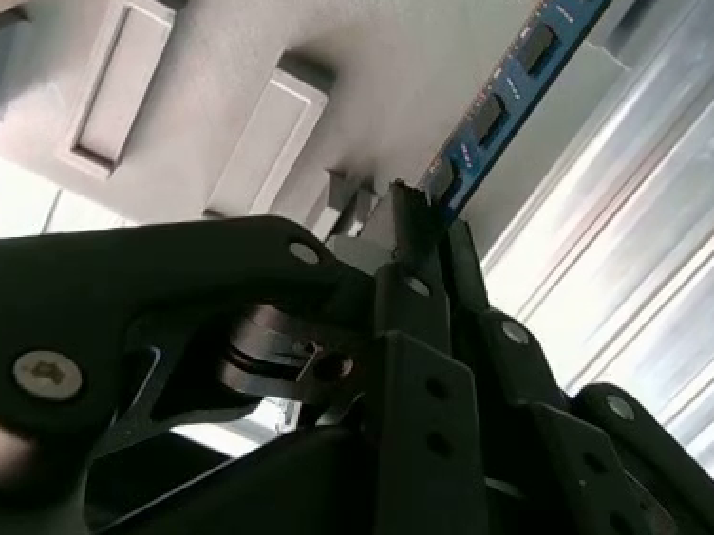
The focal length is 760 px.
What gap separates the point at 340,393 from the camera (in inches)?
4.31

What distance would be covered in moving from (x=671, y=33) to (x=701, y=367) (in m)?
0.129

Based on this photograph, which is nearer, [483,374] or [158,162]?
[483,374]

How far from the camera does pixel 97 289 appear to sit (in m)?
0.090

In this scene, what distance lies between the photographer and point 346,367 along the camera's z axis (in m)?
0.111

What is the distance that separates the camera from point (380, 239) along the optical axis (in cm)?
15.3

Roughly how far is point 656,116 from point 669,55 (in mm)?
19

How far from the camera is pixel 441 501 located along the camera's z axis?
77 mm

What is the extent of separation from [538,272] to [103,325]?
0.663 feet

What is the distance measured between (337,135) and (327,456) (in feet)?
0.538

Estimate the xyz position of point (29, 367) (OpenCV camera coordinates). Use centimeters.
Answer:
(-3.3, 1.0, 7.6)

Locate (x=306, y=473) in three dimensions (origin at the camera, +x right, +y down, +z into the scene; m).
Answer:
(-0.005, 0.022, 0.082)

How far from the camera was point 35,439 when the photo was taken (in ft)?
0.229

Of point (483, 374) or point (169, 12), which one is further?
point (169, 12)

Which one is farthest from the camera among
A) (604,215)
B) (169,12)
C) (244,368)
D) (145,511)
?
(604,215)

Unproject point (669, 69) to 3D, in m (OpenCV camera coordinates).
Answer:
(0.095, -0.060, 0.228)

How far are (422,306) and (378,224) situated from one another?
0.042 m

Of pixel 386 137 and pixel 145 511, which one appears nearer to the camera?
pixel 145 511

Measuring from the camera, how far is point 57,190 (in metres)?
0.256

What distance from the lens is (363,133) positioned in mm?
236

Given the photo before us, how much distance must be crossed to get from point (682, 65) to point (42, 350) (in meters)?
0.210

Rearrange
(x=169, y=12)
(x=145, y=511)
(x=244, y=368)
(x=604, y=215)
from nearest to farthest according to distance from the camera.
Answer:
(x=145, y=511)
(x=244, y=368)
(x=169, y=12)
(x=604, y=215)

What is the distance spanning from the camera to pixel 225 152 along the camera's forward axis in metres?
0.241
